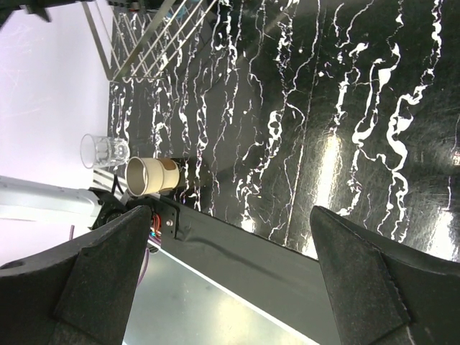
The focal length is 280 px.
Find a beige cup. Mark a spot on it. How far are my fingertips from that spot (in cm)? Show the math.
Where the fingertips would meet: pixel (229, 212), depth ≈ 14.9 cm
Beige cup: pixel (151, 176), depth ≈ 53.2 cm
Ahead = object depth - fingertip depth = 53.2 - 14.9 = 38.3 cm
Right of the fingertips ≈ -15.2 cm
Down from the fingertips ≈ -1.8 cm
Straight-line distance = sqrt(ahead^2 + right^2 + down^2) = sqrt(38.3^2 + (-15.2)^2 + (-1.8)^2) = 41.2 cm
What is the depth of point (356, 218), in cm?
36.3
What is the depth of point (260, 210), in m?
0.46
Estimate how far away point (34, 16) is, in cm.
65.4
